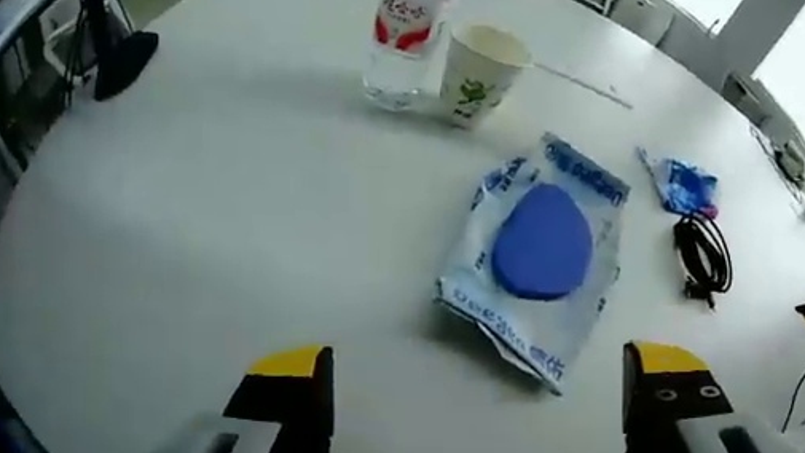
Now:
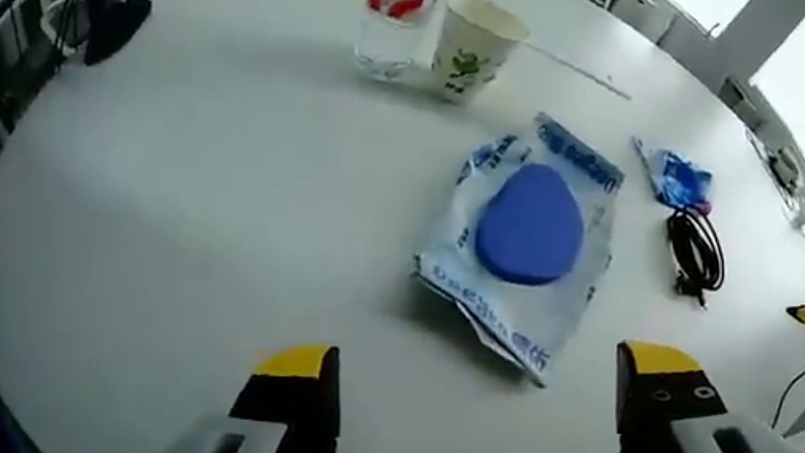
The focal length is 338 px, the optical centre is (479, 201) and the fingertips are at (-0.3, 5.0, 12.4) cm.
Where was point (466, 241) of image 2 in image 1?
[483, 263]
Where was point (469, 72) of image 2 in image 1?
[476, 99]
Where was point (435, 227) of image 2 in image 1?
[453, 252]
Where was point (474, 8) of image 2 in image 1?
[477, 36]
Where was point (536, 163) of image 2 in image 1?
[545, 183]
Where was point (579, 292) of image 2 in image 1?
[590, 304]
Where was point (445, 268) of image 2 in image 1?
[465, 291]
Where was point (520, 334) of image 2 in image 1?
[537, 347]
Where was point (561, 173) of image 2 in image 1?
[569, 190]
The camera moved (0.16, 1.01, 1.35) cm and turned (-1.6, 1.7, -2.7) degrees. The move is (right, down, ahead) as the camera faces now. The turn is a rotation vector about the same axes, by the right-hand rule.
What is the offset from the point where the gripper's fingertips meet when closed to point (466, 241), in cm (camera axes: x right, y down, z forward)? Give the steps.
In image 1: (483, 263)
Lens distortion: too large to triangulate
Depth ≈ 20.7 cm
Right of the camera = (x - centre x) * depth / focal length = (466 - 479) * 20.7 / 338 = -0.8 cm
Down from the camera = (y - centre y) * depth / focal length = (241 - 201) * 20.7 / 338 = 2.4 cm
Offset = (right, down, depth) - fingertips = (-0.8, 2.4, 20.7) - (-0.3, 5.0, 12.4) = (-0.5, -2.6, 8.3) cm
Between the fingers? no
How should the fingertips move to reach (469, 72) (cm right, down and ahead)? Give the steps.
In image 1: (476, 99)
Lens distortion: too large to triangulate
Depth ≈ 25.9 cm
Right of the camera ≈ -0.8 cm
Down from the camera ≈ -10.4 cm
Offset = (right, down, depth) - fingertips = (-0.8, -10.4, 25.9) - (-0.3, 5.0, 12.4) = (-0.5, -15.4, 13.5) cm
Between the fingers? no
